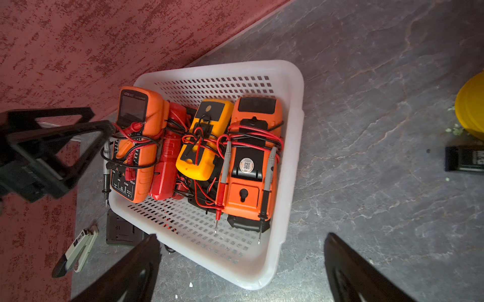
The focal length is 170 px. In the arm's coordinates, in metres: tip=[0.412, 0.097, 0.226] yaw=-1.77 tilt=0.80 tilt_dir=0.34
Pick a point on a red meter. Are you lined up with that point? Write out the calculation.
Red meter: pixel (168, 156)
Spot straight below the gripper: (285, 215)
Gap right in the image ~ -0.211 m
Gap up in the image ~ 0.076 m
Image right, in the arm's axes = (cos(yaw), sin(yaw)) = (cos(-1.77), sin(-1.77)) = (-0.198, -0.980)
Image up, in the arm's axes = (-sin(yaw), cos(yaw)) = (0.980, -0.198)
Move = gap right * image right + gap up * image up = -0.211 * (-0.198, -0.980) + 0.076 * (0.980, -0.198) = (0.116, 0.192) m
Target = tip + move = (0.412, 0.097) + (0.116, 0.192) = (0.528, 0.289) m
Length of the move = sqrt(0.116**2 + 0.192**2) = 0.224 m
Lined up (within 0.02 m)? 0.224 >= 0.02, so no
